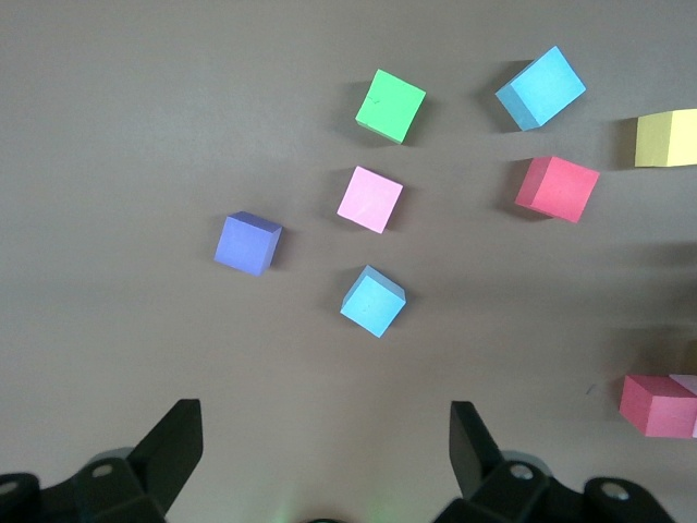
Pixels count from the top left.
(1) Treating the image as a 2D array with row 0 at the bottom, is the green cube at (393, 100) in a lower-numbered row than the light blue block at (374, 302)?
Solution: no
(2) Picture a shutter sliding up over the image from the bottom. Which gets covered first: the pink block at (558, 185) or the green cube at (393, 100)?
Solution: the pink block
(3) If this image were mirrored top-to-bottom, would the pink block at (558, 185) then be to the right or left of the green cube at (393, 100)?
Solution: right
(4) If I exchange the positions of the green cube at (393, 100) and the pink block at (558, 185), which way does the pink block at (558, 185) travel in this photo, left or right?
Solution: left
